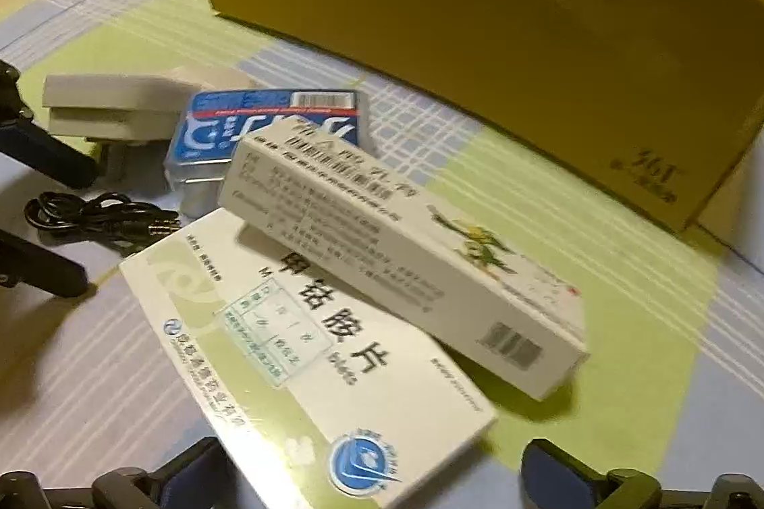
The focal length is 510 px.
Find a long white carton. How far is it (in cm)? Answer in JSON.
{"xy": [411, 269], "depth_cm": 14.8}
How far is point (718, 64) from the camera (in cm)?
14.3
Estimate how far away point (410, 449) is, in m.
0.139
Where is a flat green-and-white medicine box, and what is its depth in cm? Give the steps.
Position in the image: (310, 390)
Endpoints: (210, 424), (367, 302)
Apparent span = sqrt((367 - 210)**2 + (424 - 302)**2) = 199 px
Real span ~ 6.1 cm
Distance = focal length * real span / apparent span = 510 * 6.1 / 199 = 15.6 cm
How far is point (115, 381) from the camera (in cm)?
16.6
